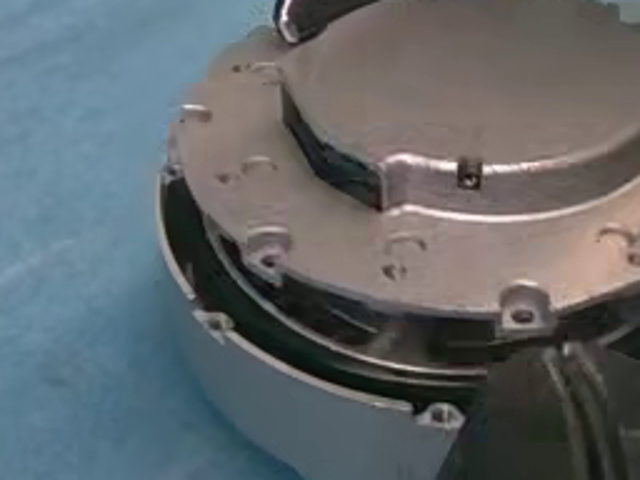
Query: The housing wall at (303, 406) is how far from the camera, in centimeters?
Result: about 13.7cm
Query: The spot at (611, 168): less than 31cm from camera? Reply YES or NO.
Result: YES
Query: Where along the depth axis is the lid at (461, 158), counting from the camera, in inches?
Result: about 5.3in
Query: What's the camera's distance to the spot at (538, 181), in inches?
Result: about 5.2in
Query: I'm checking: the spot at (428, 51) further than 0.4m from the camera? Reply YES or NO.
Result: NO
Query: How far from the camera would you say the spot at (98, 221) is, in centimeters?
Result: about 20.2cm
